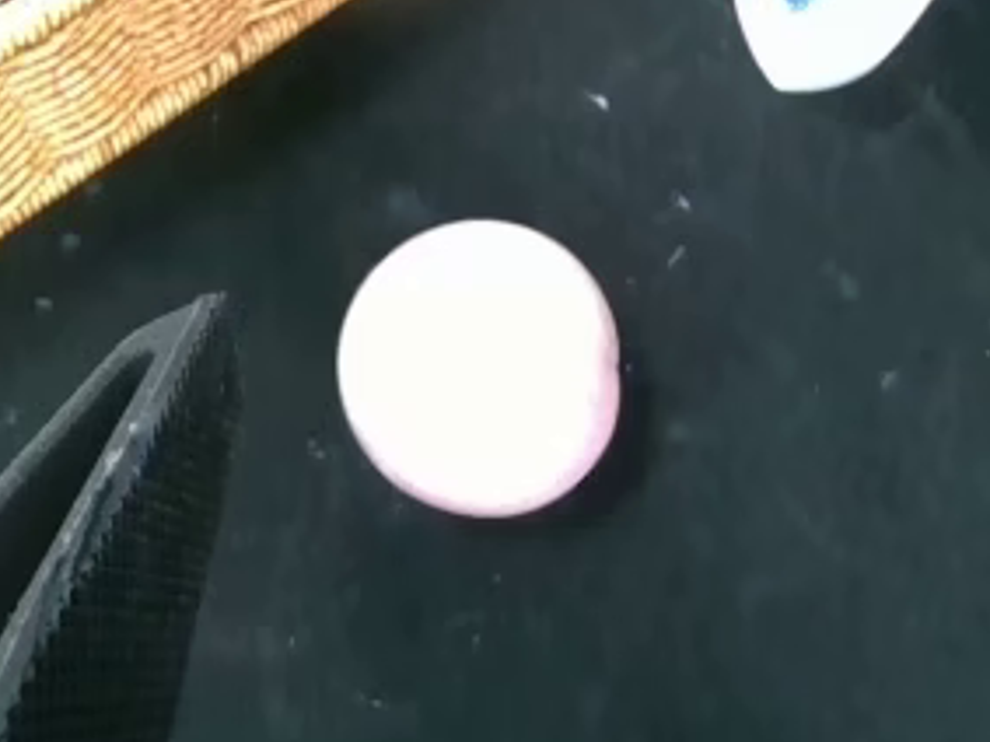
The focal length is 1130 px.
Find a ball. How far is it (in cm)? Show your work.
Position in the image: (481, 362)
Opposite edges: (479, 222), (479, 516)
Span in the image = 516 - 222 = 294 px
Actual span: about 6.7 cm
Depth = focal length * actual span / span in the image = 1130 * 6.7 / 294 = 25.8 cm
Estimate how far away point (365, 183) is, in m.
0.304
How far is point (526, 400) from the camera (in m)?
0.254
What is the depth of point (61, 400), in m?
0.280
